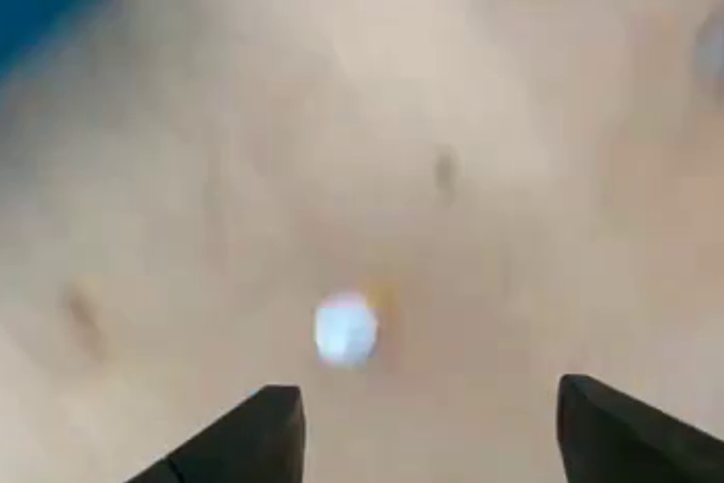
Prompt: Edge to edge, how wide is the small white-capped bottle in cm? Answer in JSON.
Response: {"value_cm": 2.1}

